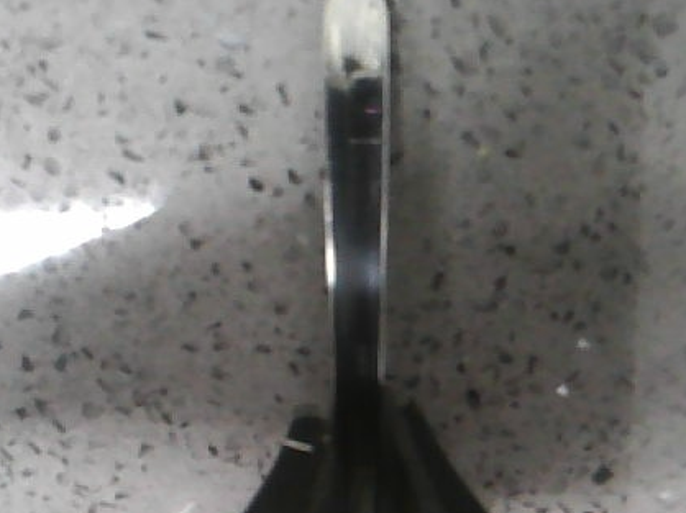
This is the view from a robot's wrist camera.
Checking: how far is point column 317, row 320 from point column 332, row 94 in cm? Answer in JSON.
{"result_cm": 3.4}
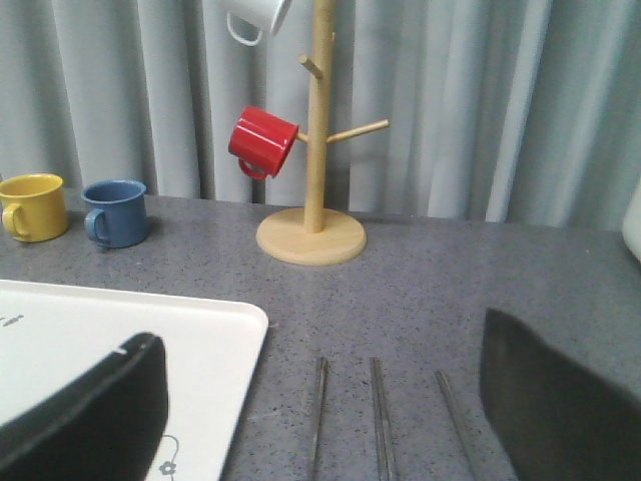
Checking: how far is point column 469, row 187 from point column 304, row 50 in cm? Answer in JSON.
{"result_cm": 31.1}
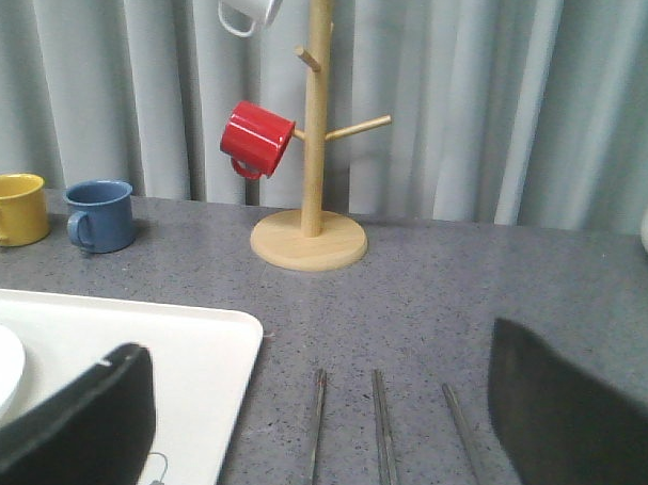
Checking: how far is point column 247, row 385 from point column 259, row 66 in cm? Answer in JSON.
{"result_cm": 45.9}
